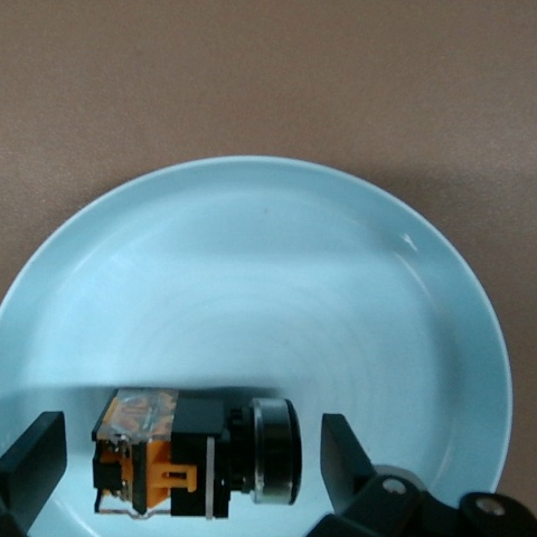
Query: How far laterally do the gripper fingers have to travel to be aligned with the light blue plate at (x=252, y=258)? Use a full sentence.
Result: Laterally, the light blue plate at (x=252, y=258) lies away from the gripper tips by 2 cm right.
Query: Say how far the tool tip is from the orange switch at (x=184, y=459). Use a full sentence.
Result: Measured from the fingertips, the orange switch at (x=184, y=459) is 3 cm away.
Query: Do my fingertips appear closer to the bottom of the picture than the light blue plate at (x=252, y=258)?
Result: Yes.
